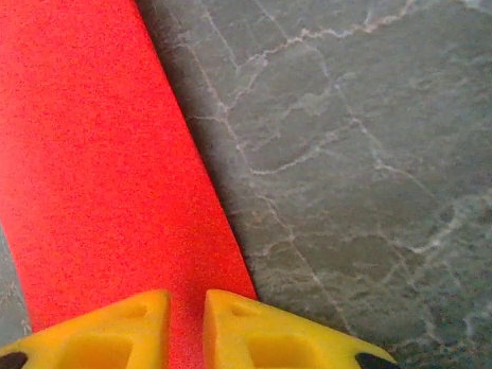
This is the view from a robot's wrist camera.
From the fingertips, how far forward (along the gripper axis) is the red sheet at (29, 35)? Approx. 4.4 centimeters.
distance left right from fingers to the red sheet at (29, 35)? Just about 4.3 centimeters left.
